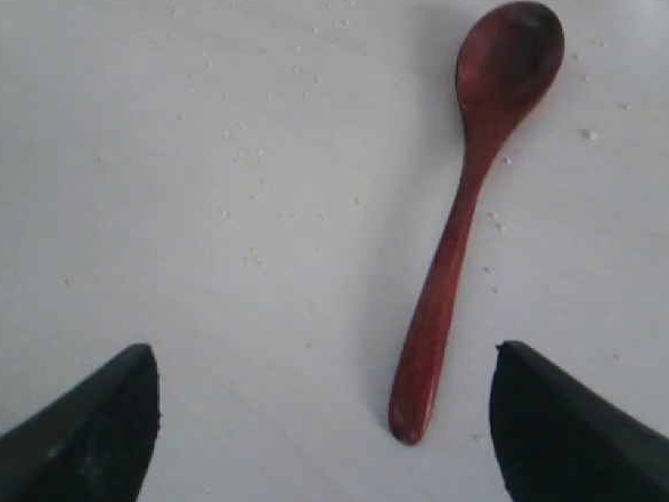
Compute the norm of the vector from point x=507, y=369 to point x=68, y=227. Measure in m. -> 0.240 m.
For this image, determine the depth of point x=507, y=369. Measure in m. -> 0.109 m.
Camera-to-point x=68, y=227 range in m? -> 0.280 m.
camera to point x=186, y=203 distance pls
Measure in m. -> 0.266 m.
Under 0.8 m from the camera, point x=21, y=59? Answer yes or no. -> Yes.
